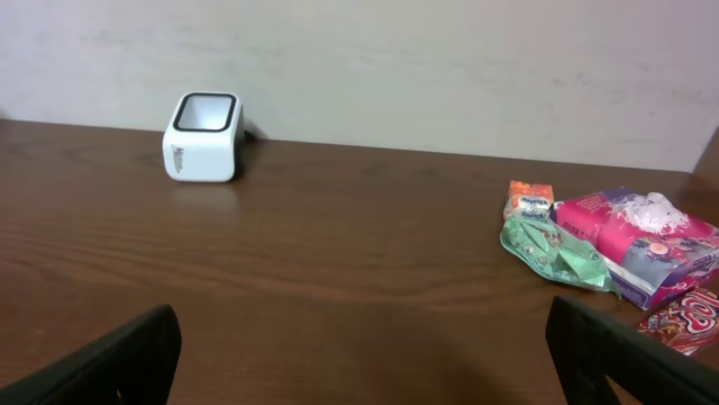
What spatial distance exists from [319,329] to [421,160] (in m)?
0.36

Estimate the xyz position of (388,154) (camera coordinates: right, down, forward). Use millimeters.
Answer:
(53, -76, 602)

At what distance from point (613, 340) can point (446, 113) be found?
0.55 meters

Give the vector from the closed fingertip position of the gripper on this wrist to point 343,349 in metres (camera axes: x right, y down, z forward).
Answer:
(-0.010, 0.080, 0.188)

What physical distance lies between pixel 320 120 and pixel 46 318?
431 mm

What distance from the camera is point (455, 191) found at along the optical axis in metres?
0.51

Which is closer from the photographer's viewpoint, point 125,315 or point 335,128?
point 125,315

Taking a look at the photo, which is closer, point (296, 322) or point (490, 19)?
point (296, 322)

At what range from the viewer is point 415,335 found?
11.70 inches

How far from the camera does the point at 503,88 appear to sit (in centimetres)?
56.2

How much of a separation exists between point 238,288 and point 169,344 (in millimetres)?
252

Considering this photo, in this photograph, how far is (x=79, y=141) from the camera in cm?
57.3

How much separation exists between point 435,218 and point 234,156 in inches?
10.57

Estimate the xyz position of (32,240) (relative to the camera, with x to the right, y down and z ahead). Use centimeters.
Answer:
(-32.8, 4.0, 36.6)

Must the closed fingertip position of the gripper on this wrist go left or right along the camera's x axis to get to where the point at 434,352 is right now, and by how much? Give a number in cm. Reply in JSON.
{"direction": "right", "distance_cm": 6.1}

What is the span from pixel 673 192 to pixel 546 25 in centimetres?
32.1

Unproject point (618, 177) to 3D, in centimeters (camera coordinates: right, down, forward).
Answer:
(42.6, -3.8, 58.6)

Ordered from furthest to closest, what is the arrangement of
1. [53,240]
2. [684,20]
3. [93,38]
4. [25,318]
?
[93,38] → [684,20] → [53,240] → [25,318]

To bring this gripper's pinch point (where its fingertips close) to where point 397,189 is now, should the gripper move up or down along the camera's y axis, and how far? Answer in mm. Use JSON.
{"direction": "up", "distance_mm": 50}

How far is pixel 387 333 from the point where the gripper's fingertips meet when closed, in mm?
217

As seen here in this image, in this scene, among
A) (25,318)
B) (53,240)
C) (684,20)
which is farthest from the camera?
(684,20)

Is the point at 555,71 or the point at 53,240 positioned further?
the point at 555,71

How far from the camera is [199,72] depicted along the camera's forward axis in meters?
0.57

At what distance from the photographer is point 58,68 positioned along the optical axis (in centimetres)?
58.0

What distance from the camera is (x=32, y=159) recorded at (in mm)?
512

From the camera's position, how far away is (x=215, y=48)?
0.55 metres

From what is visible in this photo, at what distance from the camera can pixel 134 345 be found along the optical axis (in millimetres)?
75
